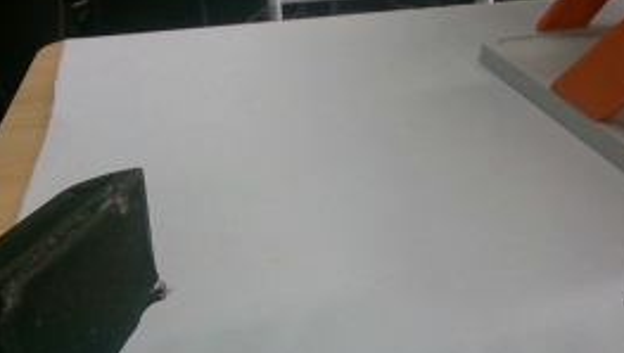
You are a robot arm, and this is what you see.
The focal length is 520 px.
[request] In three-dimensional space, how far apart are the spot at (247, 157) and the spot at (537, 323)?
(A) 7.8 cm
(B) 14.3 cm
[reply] (B)
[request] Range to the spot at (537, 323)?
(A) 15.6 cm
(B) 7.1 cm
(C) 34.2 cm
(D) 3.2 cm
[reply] (A)
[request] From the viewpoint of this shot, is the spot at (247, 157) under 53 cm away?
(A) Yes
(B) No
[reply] (A)
